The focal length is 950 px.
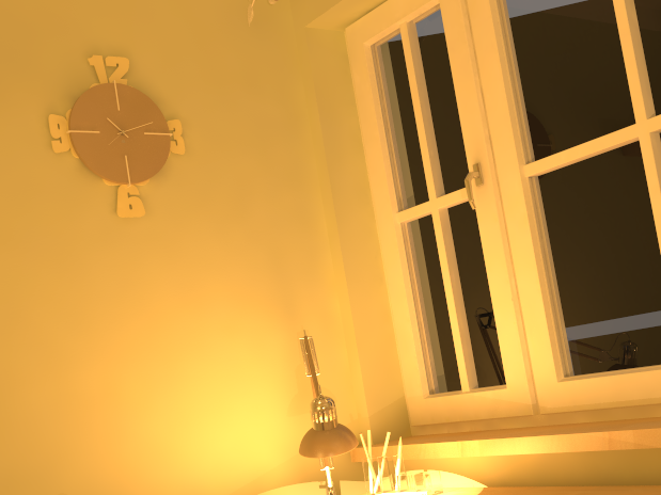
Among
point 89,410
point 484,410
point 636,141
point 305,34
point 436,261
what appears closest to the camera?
point 636,141

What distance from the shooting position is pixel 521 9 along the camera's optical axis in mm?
2381

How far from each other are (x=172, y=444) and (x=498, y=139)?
1145 mm

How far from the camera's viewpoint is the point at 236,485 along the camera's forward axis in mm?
2513

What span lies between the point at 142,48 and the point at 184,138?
26 centimetres

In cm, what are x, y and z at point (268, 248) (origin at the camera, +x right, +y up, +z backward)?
(-17, 0, -272)

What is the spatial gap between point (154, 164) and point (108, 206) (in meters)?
0.17

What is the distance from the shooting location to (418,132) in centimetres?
270

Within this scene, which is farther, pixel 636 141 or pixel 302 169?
pixel 302 169

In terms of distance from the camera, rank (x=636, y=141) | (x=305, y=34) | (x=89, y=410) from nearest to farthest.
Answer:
1. (x=636, y=141)
2. (x=89, y=410)
3. (x=305, y=34)

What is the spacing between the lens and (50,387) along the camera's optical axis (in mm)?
2300

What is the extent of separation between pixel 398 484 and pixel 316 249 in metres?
0.77

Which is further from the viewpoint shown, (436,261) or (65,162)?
(436,261)

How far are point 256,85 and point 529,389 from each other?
119 centimetres

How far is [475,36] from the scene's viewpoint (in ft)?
8.14

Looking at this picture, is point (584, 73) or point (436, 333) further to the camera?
point (436, 333)

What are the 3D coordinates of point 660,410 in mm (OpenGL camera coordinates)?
(746, -368, -2080)

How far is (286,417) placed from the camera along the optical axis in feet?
8.67

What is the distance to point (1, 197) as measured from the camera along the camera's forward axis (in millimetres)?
2333

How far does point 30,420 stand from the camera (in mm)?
2257

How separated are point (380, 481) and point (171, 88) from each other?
3.96 feet

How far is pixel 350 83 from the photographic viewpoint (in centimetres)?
295

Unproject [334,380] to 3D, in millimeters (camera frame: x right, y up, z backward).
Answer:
(13, -389, -2758)
